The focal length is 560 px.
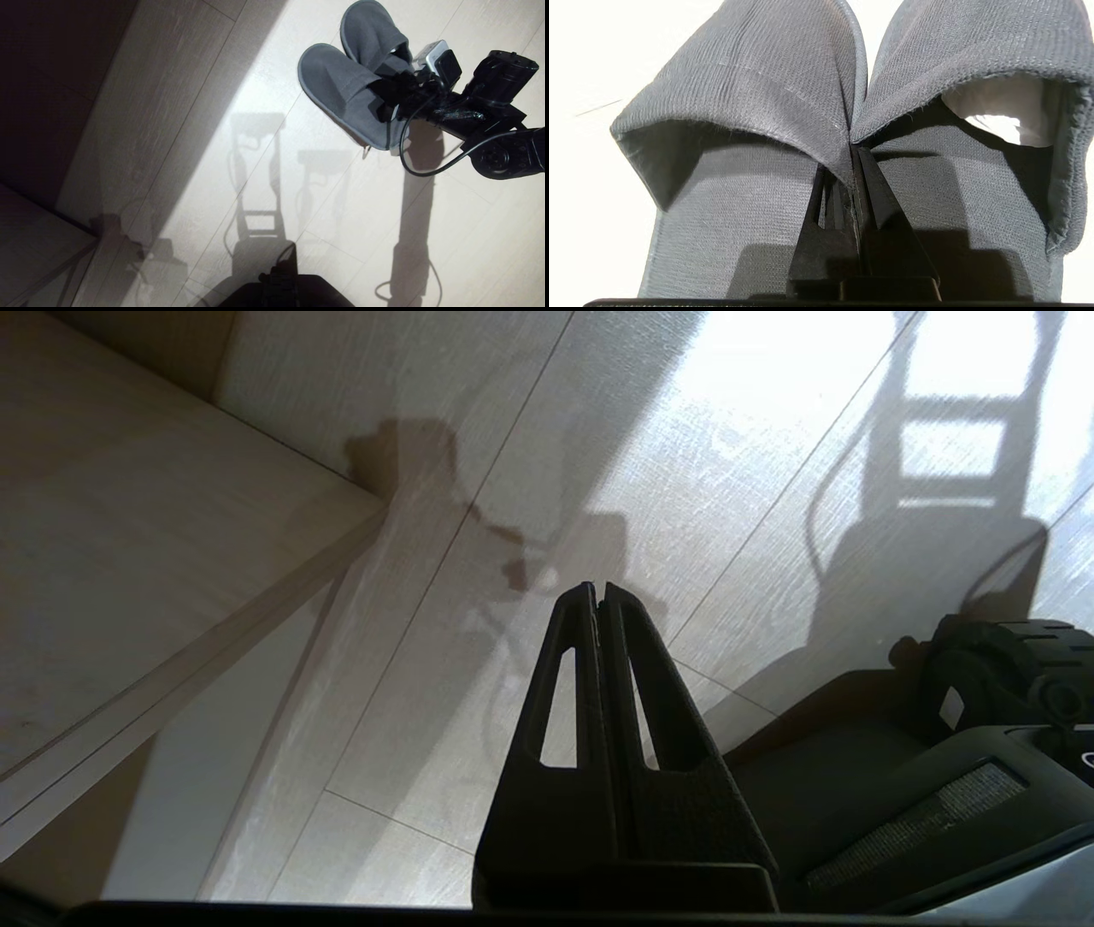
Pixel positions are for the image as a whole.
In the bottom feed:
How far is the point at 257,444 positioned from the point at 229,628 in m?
0.197

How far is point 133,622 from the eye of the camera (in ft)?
0.613

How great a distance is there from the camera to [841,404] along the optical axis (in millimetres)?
390

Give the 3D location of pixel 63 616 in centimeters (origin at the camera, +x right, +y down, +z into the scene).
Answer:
(-15.5, -0.3, 17.4)

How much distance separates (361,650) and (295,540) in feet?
0.658

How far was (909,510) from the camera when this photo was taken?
1.383ft

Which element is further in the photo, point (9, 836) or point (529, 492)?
point (529, 492)

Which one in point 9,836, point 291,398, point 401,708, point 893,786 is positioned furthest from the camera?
point 401,708

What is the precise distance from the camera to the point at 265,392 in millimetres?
389

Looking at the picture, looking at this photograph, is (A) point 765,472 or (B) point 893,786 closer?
(B) point 893,786

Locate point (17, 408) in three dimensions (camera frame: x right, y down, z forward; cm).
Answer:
(-24.7, -10.0, 25.5)

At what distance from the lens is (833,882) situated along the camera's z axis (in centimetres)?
30.2

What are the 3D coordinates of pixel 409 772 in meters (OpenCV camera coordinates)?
(-0.135, 0.143, 0.535)

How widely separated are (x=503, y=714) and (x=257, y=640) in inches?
10.82

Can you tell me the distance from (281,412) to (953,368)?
1.552ft

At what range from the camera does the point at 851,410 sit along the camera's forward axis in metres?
0.392

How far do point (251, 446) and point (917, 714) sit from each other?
55.4cm

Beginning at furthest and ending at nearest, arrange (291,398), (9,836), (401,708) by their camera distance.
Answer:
1. (401,708)
2. (291,398)
3. (9,836)

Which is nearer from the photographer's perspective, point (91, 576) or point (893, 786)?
point (91, 576)

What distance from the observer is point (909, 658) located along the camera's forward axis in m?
0.475

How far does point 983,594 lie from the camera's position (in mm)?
450

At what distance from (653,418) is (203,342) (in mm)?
315

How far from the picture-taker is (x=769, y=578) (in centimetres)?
44.6
